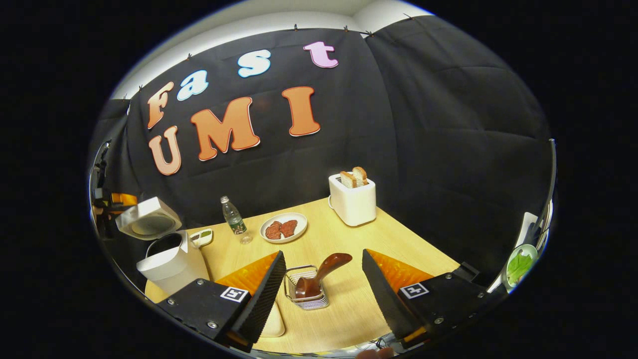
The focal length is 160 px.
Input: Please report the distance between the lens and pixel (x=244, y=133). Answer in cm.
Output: 70.5
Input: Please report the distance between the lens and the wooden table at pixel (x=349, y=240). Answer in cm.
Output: 48.8
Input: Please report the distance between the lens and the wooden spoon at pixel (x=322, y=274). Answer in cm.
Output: 23.0
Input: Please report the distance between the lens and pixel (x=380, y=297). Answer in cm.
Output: 7.8
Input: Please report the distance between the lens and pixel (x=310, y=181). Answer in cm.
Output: 87.2
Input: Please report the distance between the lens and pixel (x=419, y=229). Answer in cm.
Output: 82.4
